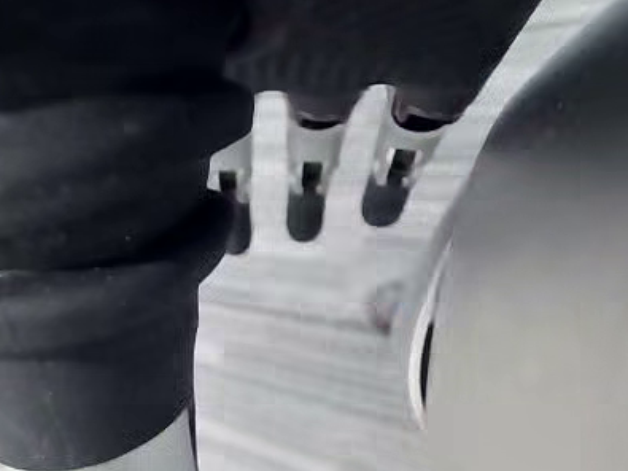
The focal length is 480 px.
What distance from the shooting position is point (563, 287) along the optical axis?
14.2cm

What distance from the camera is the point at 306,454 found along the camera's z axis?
64.7 centimetres

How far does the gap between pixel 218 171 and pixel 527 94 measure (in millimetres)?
104

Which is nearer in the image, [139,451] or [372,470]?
[139,451]

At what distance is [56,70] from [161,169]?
0.01 m

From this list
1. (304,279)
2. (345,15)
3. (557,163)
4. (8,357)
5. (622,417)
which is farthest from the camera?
(304,279)

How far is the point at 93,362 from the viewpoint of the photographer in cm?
5.1

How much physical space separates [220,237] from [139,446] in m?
0.03

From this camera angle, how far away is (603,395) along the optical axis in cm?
13.0

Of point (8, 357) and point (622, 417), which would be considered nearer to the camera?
point (8, 357)

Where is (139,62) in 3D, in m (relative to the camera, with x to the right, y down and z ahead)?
(-0.016, -0.015, 0.044)

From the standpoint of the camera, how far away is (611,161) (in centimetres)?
13.8

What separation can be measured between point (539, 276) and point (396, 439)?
20.52 inches

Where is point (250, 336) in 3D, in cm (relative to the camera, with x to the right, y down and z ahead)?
(-9.8, 15.7, 73.0)

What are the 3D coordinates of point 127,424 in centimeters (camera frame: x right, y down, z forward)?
(-2.4, 2.4, 5.7)

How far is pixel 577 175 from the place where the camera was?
144 millimetres

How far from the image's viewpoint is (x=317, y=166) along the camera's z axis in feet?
0.59

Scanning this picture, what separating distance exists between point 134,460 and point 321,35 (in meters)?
0.07

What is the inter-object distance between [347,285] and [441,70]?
0.60 meters

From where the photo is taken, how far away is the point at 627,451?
0.12 metres

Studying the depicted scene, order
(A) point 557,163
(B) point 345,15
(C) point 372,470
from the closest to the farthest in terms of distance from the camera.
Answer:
(B) point 345,15 < (A) point 557,163 < (C) point 372,470

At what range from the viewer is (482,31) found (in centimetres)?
9.3

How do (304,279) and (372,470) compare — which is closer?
(372,470)
